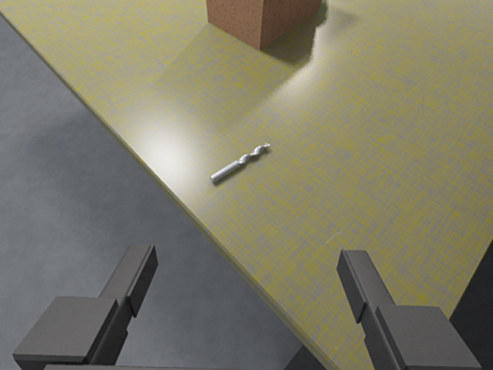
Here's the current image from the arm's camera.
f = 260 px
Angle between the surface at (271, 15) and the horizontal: 90 deg
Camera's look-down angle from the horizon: 60 deg
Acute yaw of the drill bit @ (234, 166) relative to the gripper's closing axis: 39 deg
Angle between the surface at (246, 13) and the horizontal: 90 deg
